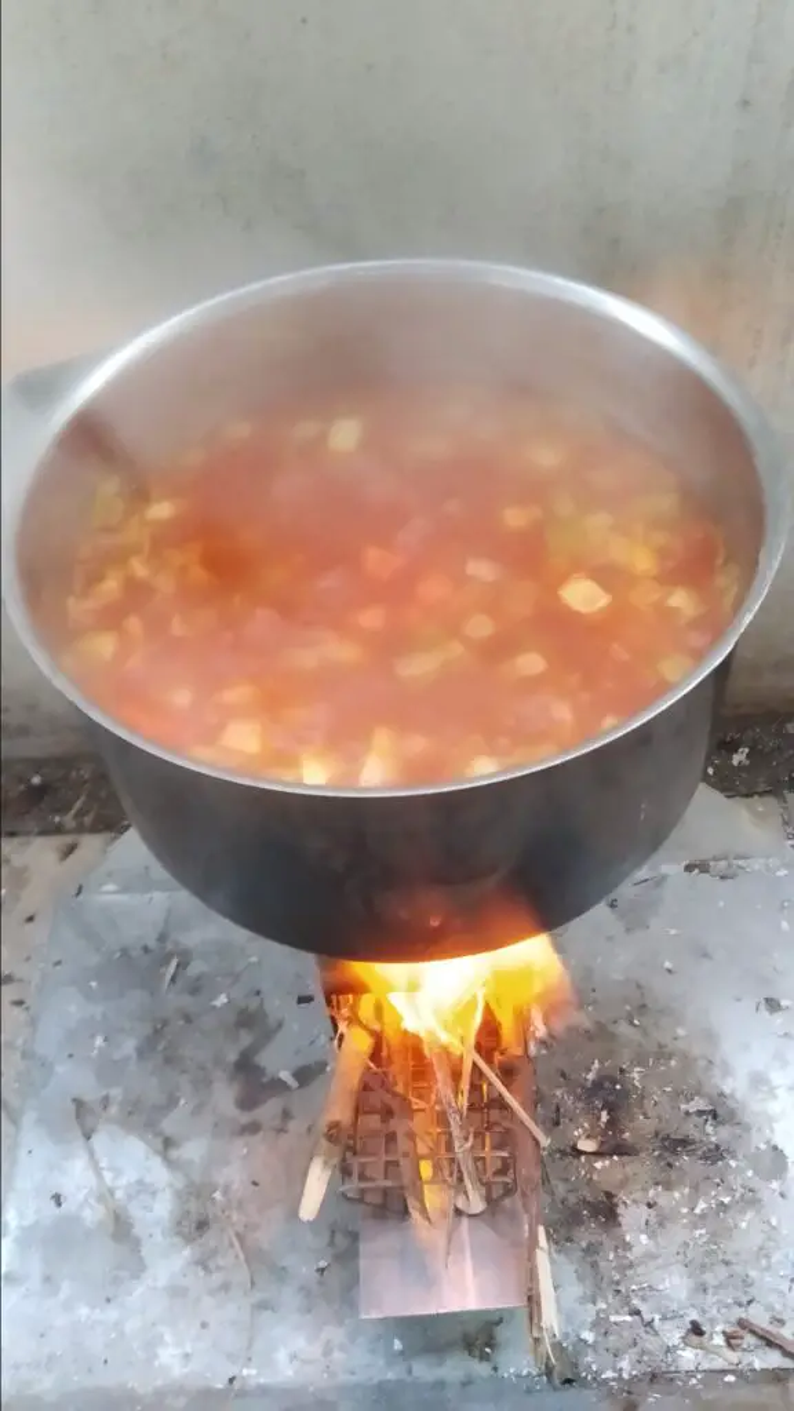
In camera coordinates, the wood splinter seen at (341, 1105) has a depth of 133 centimetres.
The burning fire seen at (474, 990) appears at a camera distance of 132 centimetres.
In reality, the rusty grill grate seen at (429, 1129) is 11 centimetres wide.
